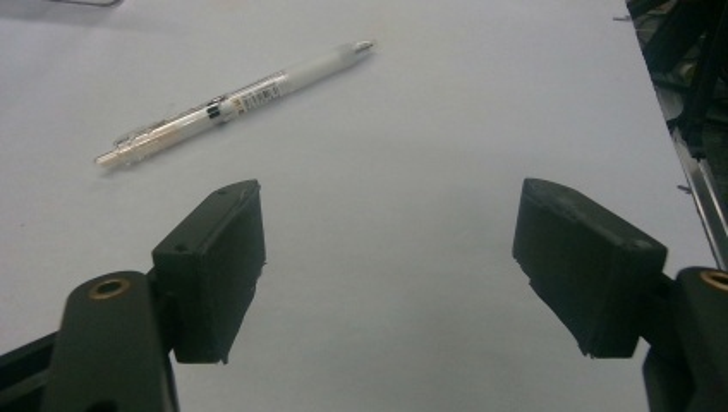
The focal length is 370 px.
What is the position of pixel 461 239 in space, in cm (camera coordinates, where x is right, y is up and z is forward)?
(3.9, -1.4, 14.9)

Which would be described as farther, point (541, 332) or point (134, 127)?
point (134, 127)

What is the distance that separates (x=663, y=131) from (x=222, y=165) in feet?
0.686

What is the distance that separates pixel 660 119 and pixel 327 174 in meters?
0.164

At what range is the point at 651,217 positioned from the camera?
153mm

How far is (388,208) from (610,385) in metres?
0.098

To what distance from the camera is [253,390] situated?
12.2 centimetres

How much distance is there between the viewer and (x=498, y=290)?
5.44 inches

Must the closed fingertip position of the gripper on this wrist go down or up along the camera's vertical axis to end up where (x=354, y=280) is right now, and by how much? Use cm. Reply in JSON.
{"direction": "down", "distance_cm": 2.2}

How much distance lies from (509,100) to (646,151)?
0.066 meters

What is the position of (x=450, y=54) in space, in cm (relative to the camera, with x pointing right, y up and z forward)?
(4.9, 8.5, 20.9)

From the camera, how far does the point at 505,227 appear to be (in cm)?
15.2

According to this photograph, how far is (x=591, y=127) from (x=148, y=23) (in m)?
0.260

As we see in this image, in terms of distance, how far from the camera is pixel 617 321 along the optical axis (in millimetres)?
72

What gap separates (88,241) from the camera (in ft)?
0.500

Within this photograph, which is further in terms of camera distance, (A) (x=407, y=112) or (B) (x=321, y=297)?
(A) (x=407, y=112)

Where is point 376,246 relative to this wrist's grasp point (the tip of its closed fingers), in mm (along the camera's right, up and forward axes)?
(-4, -10, 36)

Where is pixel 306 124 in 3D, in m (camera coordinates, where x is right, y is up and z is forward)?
(-0.028, 0.040, 0.184)

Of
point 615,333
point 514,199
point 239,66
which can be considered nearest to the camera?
point 615,333

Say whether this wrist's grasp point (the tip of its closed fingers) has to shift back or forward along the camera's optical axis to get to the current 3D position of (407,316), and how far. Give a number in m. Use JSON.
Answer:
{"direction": "forward", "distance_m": 0.021}

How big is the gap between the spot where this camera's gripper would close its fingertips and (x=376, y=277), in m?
0.036

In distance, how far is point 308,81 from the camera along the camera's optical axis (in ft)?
0.637

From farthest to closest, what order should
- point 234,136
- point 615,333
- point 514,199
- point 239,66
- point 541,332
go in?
point 239,66 > point 234,136 > point 514,199 > point 541,332 > point 615,333

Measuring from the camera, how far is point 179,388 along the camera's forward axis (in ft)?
0.401

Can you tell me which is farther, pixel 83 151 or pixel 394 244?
pixel 83 151

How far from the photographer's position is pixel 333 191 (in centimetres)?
16.3

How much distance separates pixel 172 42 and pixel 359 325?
0.200 m
